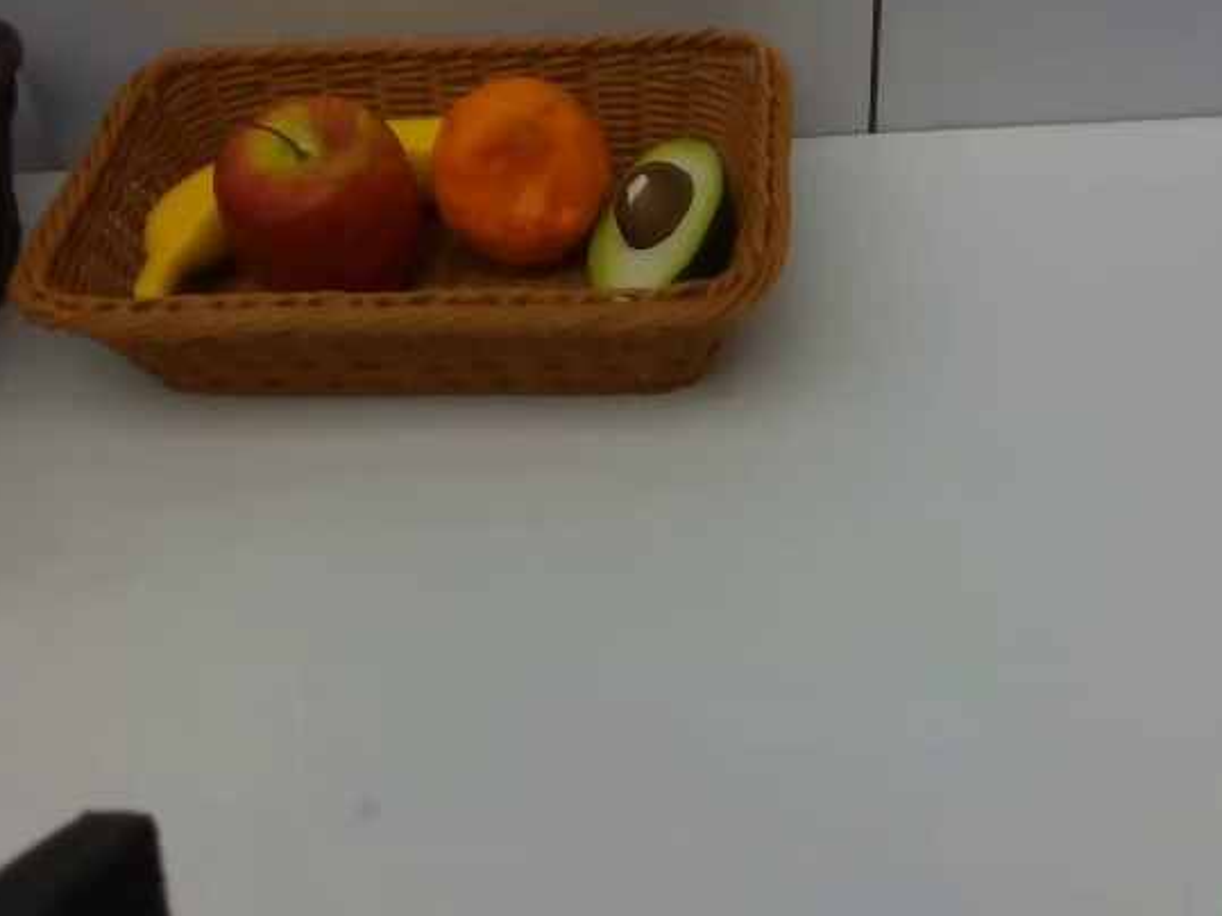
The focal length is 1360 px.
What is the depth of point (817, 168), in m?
0.65
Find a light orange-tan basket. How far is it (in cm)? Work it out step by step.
Position in the image: (400, 350)
Edge pixels: (43, 217), (789, 211)
Apparent size = √((789 − 43)² + (217 − 211)²) = 746 px
Physical size ≈ 29.3 cm
Distance from the camera = focal length × physical size ÷ apparent size = 1360 × 29.3 ÷ 746 = 53.4 cm
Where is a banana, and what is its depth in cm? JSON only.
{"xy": [173, 232], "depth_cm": 55.6}
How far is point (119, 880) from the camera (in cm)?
10.9
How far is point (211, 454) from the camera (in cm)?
54.6
